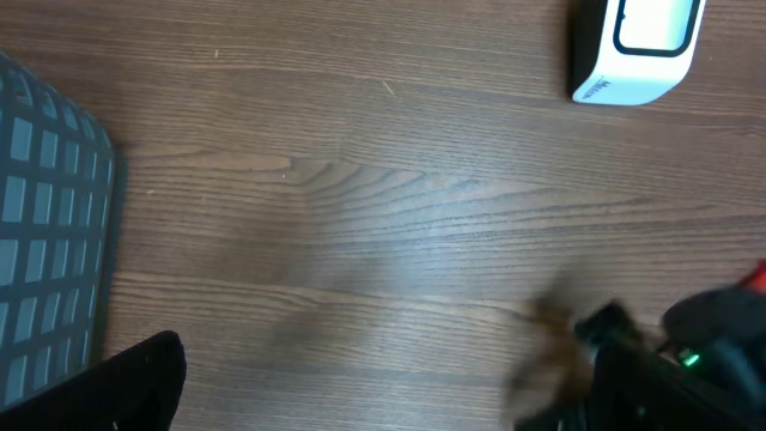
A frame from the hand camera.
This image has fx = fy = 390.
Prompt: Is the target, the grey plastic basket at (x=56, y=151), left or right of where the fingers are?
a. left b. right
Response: a. left

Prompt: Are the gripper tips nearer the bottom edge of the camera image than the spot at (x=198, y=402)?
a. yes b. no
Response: b. no

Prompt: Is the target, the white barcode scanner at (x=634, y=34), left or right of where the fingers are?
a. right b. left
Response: a. right

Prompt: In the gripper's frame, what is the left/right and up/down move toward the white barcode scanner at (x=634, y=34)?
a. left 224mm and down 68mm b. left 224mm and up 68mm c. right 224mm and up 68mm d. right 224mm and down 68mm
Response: c. right 224mm and up 68mm

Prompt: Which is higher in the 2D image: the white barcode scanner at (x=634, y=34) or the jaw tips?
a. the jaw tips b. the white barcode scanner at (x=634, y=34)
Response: b. the white barcode scanner at (x=634, y=34)

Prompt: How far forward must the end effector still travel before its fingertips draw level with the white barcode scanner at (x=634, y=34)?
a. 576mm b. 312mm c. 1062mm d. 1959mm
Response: b. 312mm

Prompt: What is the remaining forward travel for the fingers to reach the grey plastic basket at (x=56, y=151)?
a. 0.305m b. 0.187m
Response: b. 0.187m

